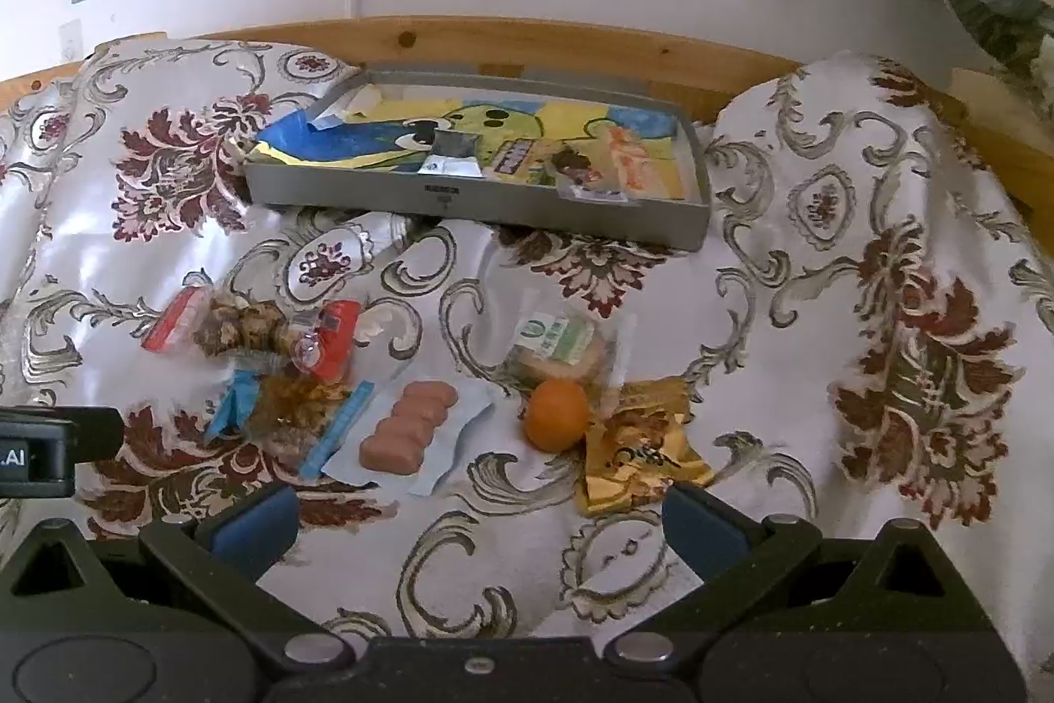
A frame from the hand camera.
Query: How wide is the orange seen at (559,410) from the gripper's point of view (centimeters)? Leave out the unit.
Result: 3.2
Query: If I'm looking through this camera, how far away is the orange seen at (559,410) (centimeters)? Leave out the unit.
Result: 27.4
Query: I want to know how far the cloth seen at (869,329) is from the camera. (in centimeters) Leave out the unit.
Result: 25.9
